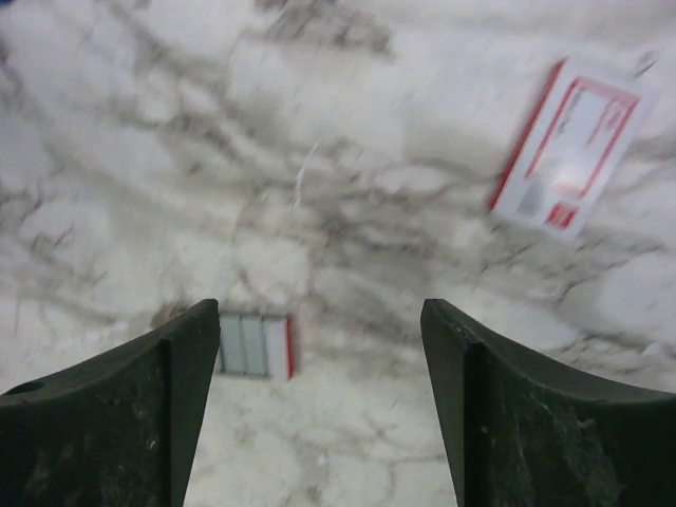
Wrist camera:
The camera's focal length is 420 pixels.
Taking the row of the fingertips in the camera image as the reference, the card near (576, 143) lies above it.
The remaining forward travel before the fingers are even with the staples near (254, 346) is 1.2in.
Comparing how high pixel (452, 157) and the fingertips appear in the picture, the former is higher.
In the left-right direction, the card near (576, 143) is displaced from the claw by 4.2in right.
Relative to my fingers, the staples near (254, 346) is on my left.
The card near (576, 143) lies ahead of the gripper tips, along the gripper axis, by 2.5in.
